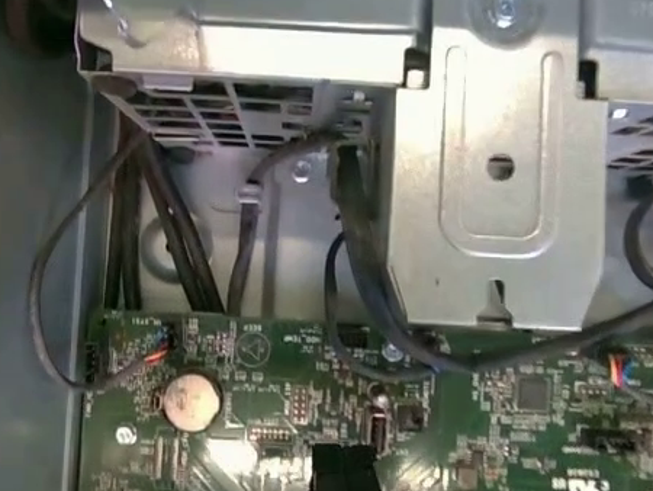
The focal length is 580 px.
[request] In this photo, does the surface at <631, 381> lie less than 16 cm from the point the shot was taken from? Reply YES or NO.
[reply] NO
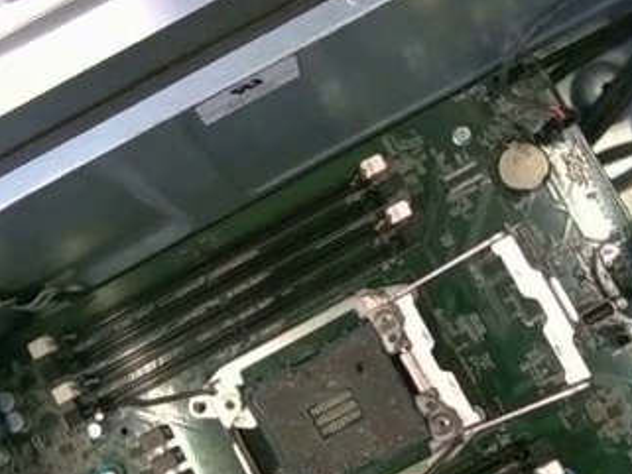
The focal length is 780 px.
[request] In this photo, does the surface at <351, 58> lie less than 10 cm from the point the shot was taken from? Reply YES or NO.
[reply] NO
